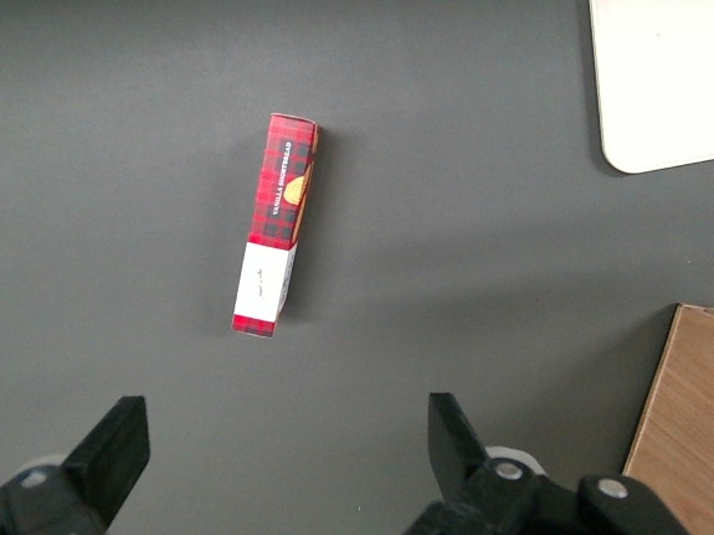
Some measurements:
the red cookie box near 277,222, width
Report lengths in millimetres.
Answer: 46
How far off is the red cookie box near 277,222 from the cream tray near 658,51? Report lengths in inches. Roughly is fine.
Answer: 17
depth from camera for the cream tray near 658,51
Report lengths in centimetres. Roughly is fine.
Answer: 49
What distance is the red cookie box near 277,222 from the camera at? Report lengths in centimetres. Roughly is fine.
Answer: 45
